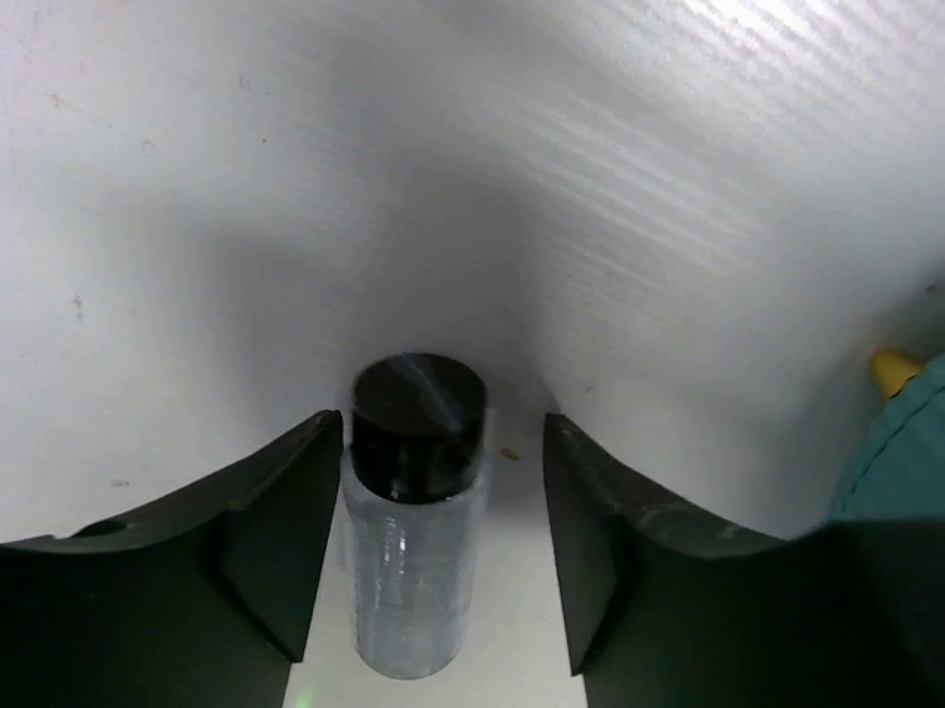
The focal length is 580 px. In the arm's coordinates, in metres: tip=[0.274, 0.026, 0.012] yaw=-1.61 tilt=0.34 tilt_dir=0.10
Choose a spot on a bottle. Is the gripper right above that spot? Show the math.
Bottle: pixel (415, 480)
Spot straight below the gripper: (440, 424)
Gap right in the image ≈ -0.002 m
Gap up in the image ≈ 0.008 m (measured parallel to the ground, though from here the point appears below the landing spot)
Image right, in the arm's axes = (cos(yaw), sin(yaw)) = (cos(-1.61), sin(-1.61)) = (-0.039, -0.999)
Image up, in the arm's axes = (-sin(yaw), cos(yaw)) = (0.999, -0.039)
Move = gap right × image right + gap up × image up = -0.002 × (-0.039, -0.999) + 0.008 × (0.999, -0.039) = (0.008, 0.002) m
New position = tip + move = (0.274, 0.026) + (0.008, 0.002) = (0.282, 0.028) m
Distance to move = √(0.008² + 0.002²) = 0.008 m
Lined up (within 0.02 m)? 0.008 < 0.02, so yes
